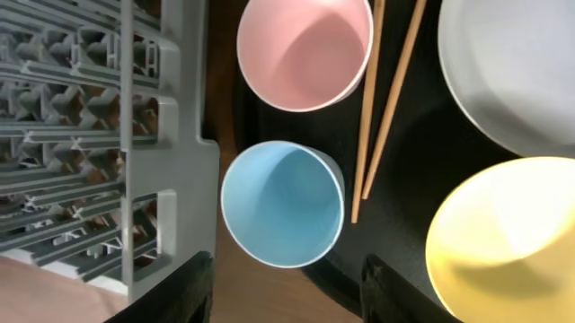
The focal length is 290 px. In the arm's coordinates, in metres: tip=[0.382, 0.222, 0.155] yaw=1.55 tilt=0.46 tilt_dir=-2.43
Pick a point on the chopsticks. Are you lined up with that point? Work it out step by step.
Chopsticks: at (392, 104)
Where the gripper would land: (345, 186)
Offset right in the picture ≈ 0.035 m
Offset up in the picture ≈ 0.067 m
Picture right, in the arm's axes = (cos(yaw), sin(yaw)) = (cos(1.55), sin(1.55)) = (0.021, 1.000)
Picture up, in the arm's axes = (-sin(yaw), cos(yaw)) = (-1.000, 0.021)
Move = offset right × picture right + offset up × picture up = 0.035 × (0.021, 1.000) + 0.067 × (-1.000, 0.021) = (-0.066, 0.036) m
New position = tip + move = (0.382, 0.222) + (-0.066, 0.036) = (0.316, 0.258) m
Length of the move = √((-0.066)² + 0.036²) = 0.075 m
Lined up (within 0.02 m)? 0.075 ≥ 0.02, so no
